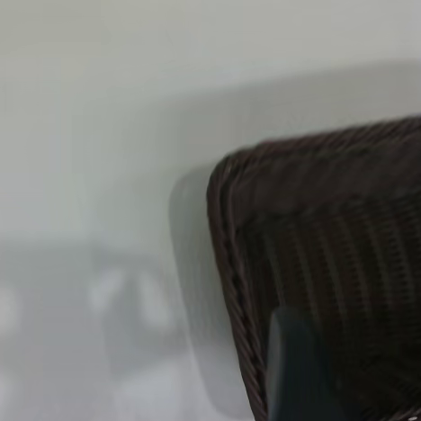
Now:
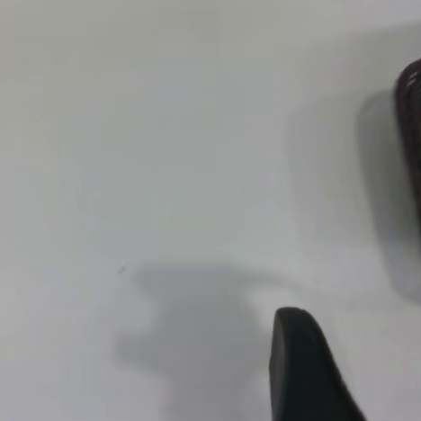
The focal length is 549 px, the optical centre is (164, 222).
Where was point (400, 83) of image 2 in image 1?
[214, 182]
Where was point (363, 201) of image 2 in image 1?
[175, 297]
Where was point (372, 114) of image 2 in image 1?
[187, 196]
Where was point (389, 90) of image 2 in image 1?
[206, 169]
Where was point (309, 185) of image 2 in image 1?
[115, 278]
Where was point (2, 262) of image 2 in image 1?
out of view
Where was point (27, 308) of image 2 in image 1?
out of view
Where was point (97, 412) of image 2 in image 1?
out of view
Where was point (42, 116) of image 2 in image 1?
out of view
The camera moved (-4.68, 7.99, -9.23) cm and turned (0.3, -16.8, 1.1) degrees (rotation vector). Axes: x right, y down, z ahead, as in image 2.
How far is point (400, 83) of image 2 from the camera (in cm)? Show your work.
Match in image 1: (214, 182)
Lens distortion: small
With the camera's turn undone = (214, 182) rotated by (-0.3, 16.8, -1.1) degrees = (385, 179)
Shift in y = 179 - 83 = 96 px
Pixels from centre = 179 - 222 = -43 px
Depth = (focal length * move down - pixels from centre * move ahead) / shift = (549 * 7.99 - (-43) * (-9.23)) / 96 = (4386.51 - 396.89) / 96 = 3989.62 / 96 = 41.6 cm
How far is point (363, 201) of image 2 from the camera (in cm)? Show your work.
Match in image 1: (175, 297)
Lens distortion: small
With the camera's turn undone = (175, 297) rotated by (-0.3, 16.8, -1.1) degrees = (343, 302)
Shift in y = 302 - 201 = 101 px
Pixels from centre = 302 - 222 = 80 px
Depth = (focal length * move down - pixels from centre * move ahead) / shift = (549 * 7.99 - 80 * (-9.23)) / 101 = (4386.51 - (-738.4)) / 101 = 5124.91 / 101 = 50.7 cm
